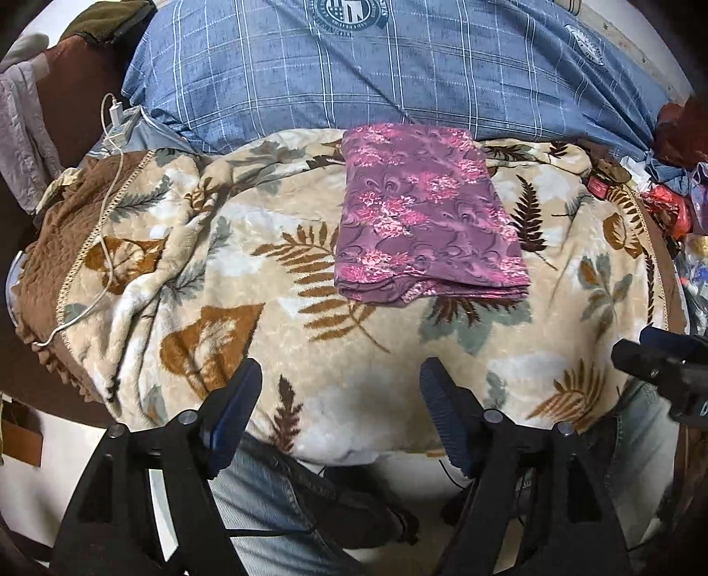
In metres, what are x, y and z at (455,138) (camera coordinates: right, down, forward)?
(0.179, -0.238, 0.353)

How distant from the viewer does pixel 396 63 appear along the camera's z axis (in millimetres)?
374

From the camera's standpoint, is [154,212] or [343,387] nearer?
[343,387]

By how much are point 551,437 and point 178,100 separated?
2.336 feet

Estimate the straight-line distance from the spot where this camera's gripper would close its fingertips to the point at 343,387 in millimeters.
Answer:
100

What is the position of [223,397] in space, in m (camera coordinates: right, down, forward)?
(-0.040, 0.036, 0.081)

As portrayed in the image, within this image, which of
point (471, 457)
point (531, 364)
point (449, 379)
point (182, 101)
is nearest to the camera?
point (471, 457)

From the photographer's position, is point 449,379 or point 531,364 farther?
point 531,364

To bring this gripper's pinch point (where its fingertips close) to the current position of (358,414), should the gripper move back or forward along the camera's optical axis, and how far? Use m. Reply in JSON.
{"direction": "forward", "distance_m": 0.080}

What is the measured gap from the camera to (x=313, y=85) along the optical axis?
1.370 ft

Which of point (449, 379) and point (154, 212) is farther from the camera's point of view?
point (154, 212)

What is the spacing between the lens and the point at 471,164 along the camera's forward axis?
32.1 centimetres

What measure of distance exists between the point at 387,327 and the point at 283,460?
0.549ft

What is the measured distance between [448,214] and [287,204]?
0.19m

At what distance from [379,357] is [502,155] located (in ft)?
1.32

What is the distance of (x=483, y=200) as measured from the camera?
0.28 metres

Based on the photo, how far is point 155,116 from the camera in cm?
40.3

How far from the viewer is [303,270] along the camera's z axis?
27.6 centimetres

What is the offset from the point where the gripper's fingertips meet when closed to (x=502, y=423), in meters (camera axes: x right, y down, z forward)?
(0.049, 0.006, -0.065)

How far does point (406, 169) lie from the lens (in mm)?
308

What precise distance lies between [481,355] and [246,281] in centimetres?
24.2

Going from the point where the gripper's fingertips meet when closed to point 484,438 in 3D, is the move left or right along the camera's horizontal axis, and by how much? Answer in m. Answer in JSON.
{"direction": "right", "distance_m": 0.042}

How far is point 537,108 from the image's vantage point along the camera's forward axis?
35.9 centimetres

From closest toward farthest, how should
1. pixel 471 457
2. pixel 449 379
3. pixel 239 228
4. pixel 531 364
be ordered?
pixel 471 457, pixel 449 379, pixel 531 364, pixel 239 228

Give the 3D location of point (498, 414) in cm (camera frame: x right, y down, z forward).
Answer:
(5.0, 3.9, 6.9)

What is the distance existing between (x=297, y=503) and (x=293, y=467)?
48mm

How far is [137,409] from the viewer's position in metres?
0.23
